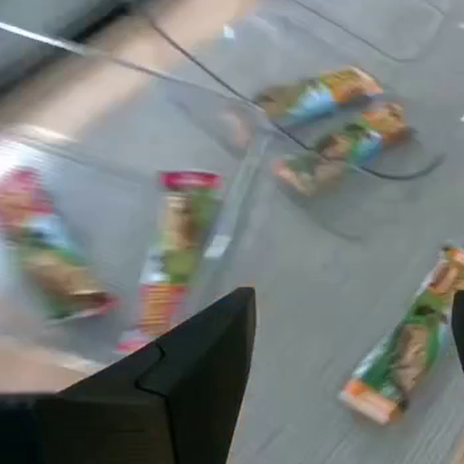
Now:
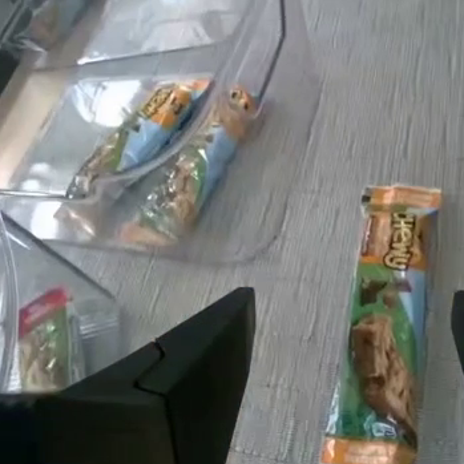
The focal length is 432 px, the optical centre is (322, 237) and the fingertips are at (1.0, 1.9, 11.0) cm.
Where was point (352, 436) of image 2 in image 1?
[371, 384]
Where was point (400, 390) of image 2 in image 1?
[414, 376]
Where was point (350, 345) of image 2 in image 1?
[396, 334]
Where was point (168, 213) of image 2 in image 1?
[310, 170]
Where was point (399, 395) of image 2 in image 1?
[412, 379]
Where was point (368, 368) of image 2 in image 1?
[400, 354]
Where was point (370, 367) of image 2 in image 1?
[401, 354]
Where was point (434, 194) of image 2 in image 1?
out of view
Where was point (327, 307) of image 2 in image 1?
[387, 300]
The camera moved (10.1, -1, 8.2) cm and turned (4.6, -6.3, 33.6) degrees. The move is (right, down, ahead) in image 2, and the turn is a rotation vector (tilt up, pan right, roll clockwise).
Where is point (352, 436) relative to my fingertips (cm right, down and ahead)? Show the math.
In image 1: (371, 384)
Lens distortion: small
Without the rotation = (371, 384) rotated by (-4.6, 6.3, -33.6) degrees = (508, 357)
Shift in x = 508 - 352 = 156 px
Pixels from centre = 508 - 322 = 186 px
Depth = (focal length * move right - pixels from centre * move ahead) / shift = (432 * 10.1 - 186 * 8.2) / 156 = (4363.2 - 1525.2) / 156 = 2838 / 156 = 18.2 cm
Right of the camera = (x - centre x) * depth / focal length = (352 - 322) * 18.2 / 432 = 1.3 cm
Down from the camera = (y - centre y) * depth / focal length = (436 - 237) * 18.2 / 432 = 8.4 cm
From the fingertips = (right, down, depth) - fingertips = (1.3, 8.4, 18.2) - (1.0, 1.9, 11.0) = (0.3, 6.5, 7.2) cm
Between the fingers? no
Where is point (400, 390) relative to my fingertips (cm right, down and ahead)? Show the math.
In image 1: (414, 376)
Lens distortion: small
Without the rotation = (414, 376) rotated by (-4.6, 6.3, -33.6) degrees = (542, 326)
Shift in x = 542 - 400 = 142 px
Pixels from centre = 542 - 322 = 220 px
Depth = (focal length * move right - pixels from centre * move ahead) / shift = (432 * 10.1 - 220 * 8.2) / 142 = (4363.2 - 1804) / 142 = 2559.2 / 142 = 18.0 cm
Right of the camera = (x - centre x) * depth / focal length = (400 - 322) * 18.0 / 432 = 3.2 cm
Down from the camera = (y - centre y) * depth / focal length = (390 - 237) * 18.0 / 432 = 6.4 cm
From the fingertips = (right, down, depth) - fingertips = (3.2, 6.4, 18.0) - (1.0, 1.9, 11.0) = (2.2, 4.5, 7.0) cm
Between the fingers? no
